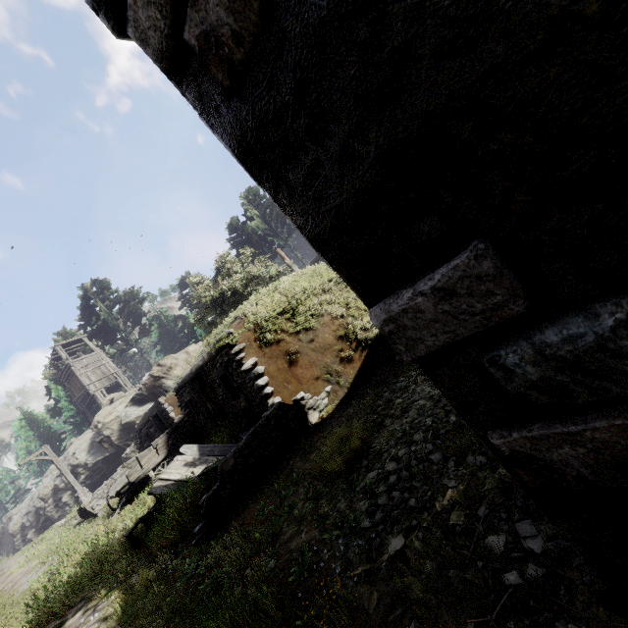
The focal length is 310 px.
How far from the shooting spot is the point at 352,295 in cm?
946

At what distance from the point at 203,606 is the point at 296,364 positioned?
4802 mm

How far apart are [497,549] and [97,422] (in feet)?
92.7

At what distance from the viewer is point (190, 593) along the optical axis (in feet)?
14.7

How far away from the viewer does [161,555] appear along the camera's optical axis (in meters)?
5.87

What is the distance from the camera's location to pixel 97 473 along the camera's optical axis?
934 inches

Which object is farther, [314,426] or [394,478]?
[314,426]

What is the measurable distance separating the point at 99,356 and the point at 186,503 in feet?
107

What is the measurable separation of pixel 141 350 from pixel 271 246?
2038cm

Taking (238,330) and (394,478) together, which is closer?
(394,478)

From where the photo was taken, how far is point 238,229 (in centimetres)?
3856

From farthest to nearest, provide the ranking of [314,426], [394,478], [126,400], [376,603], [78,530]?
[126,400] → [78,530] → [314,426] → [394,478] → [376,603]

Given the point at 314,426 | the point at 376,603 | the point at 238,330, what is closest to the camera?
the point at 376,603

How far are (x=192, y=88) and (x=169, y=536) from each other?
7284 millimetres

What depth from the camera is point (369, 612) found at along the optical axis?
263 cm

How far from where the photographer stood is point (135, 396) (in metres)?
24.2

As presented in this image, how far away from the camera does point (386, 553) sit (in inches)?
119

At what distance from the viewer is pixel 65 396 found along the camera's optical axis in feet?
123

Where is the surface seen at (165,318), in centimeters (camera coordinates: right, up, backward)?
(-2141, -64, -4522)

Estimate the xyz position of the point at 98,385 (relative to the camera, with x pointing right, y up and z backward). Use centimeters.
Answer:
(-2105, -695, -3069)

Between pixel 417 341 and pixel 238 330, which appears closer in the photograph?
pixel 417 341

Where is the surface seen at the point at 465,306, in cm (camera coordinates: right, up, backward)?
(66, 3, -136)

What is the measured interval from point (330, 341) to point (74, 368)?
32212 mm
